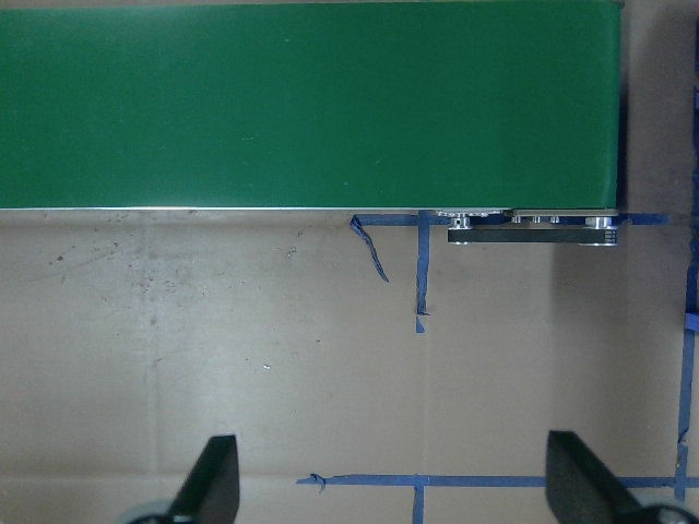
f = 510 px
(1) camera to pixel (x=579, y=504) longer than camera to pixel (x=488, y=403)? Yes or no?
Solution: no
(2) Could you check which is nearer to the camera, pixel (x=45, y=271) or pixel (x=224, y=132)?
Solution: pixel (x=224, y=132)
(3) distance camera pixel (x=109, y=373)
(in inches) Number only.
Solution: 18.4
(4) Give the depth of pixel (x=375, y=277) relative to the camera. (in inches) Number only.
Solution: 17.9
